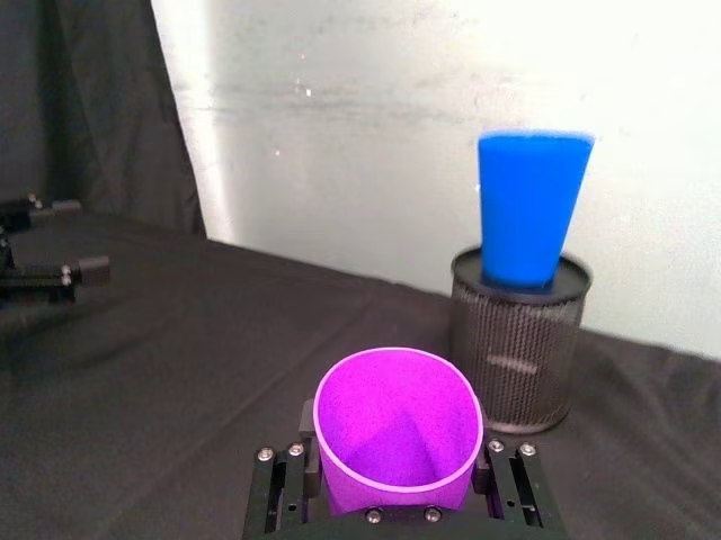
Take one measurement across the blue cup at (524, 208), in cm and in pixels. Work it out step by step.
Actual span ≈ 5.0 cm
Edge pixels: (481, 207), (572, 210)
Apparent span = √((572 − 481)² + (210 − 207)²) = 91 px
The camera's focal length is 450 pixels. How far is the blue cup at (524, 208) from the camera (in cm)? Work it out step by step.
Distance from the camera = focal length × actual span ÷ apparent span = 450 × 5.0 ÷ 91 = 24.7 cm
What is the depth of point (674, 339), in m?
0.643
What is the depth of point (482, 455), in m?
0.141
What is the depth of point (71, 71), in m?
0.726
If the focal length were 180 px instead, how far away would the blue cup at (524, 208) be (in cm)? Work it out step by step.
Distance from the camera = focal length × actual span ÷ apparent span = 180 × 5.0 ÷ 91 = 9.9 cm
